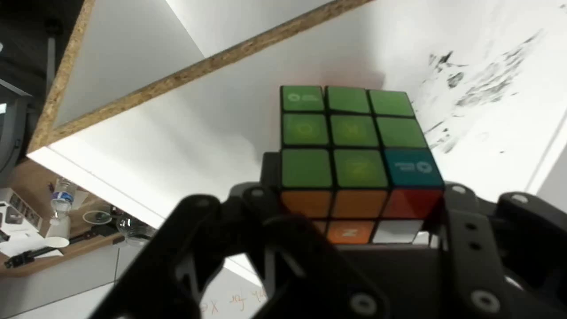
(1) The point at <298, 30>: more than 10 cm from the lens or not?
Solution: Yes.
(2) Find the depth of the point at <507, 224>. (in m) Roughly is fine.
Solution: 0.11
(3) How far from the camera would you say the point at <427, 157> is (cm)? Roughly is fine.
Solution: 13
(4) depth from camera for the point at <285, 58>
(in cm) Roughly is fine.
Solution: 16
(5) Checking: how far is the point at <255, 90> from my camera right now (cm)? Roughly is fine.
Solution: 17
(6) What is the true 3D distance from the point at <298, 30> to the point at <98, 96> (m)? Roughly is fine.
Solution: 0.14
